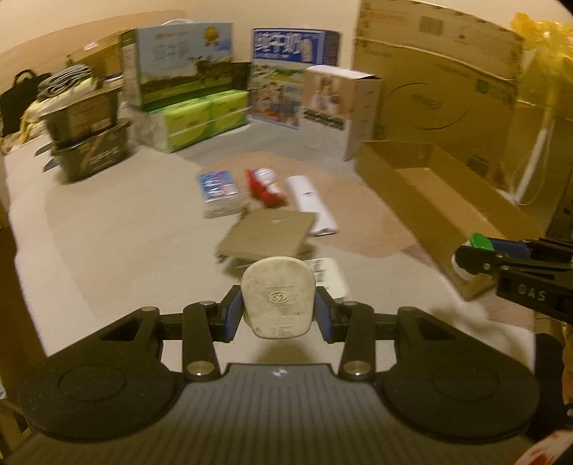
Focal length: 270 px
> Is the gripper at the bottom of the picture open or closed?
Closed around an object
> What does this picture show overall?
A black gripper holds a small white rounded object over a white table with assorted items, boxes and tubs, while another gripper is partly visible at the right.
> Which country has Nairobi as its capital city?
Nairobi is the capital of Kenya.
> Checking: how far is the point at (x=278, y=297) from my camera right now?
About 13.8 centimeters
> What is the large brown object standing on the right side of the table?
It is an open cardboard box.
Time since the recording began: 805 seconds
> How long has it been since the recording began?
It has been 805 seconds since the recording began.
